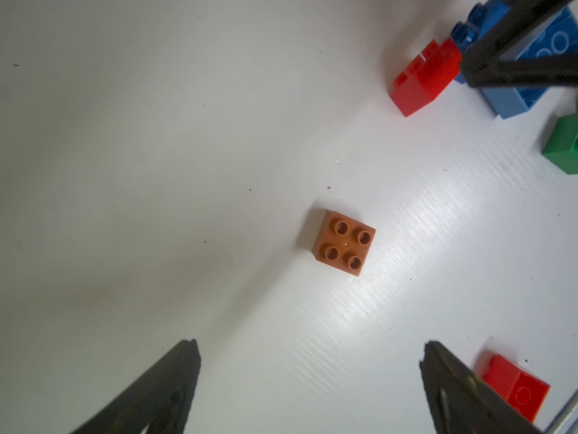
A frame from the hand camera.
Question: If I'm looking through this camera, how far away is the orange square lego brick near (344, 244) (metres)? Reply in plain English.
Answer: I'd estimate 0.153 meters.

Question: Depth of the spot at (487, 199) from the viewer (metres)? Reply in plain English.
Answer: The camera is 0.174 meters from the spot at (487, 199).

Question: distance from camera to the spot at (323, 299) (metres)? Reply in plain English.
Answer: It's roughly 0.174 meters from the lens.

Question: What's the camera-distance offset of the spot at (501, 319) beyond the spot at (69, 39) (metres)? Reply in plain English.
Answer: Just about 0.028 meters.

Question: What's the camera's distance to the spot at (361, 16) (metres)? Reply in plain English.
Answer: I'd say 0.160 meters.

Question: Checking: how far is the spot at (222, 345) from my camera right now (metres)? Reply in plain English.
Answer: Looks like 0.173 meters.

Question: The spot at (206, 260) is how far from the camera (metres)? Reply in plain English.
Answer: 0.168 meters from the camera.

